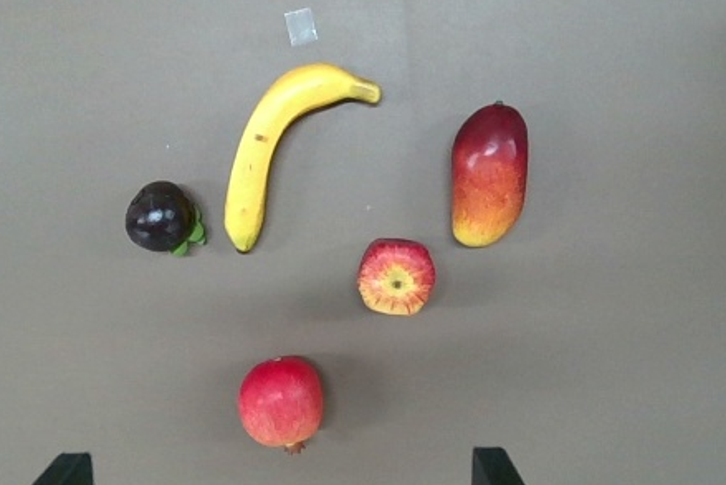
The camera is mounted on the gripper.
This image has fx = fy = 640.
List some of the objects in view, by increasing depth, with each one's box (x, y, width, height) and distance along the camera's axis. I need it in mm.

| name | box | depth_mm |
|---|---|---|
| red mango | [451, 103, 78, 144] | 513 |
| red apple | [357, 238, 78, 78] | 530 |
| yellow banana | [225, 63, 157, 190] | 541 |
| red apple | [238, 356, 86, 98] | 548 |
| clear tape piece | [284, 8, 34, 38] | 567 |

